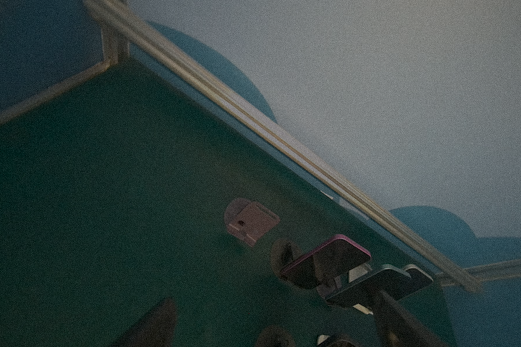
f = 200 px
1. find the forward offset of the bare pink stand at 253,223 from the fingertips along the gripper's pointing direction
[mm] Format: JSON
{"estimate_mm": 213}
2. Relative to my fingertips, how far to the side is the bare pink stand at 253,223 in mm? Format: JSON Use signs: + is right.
{"right_mm": -30}
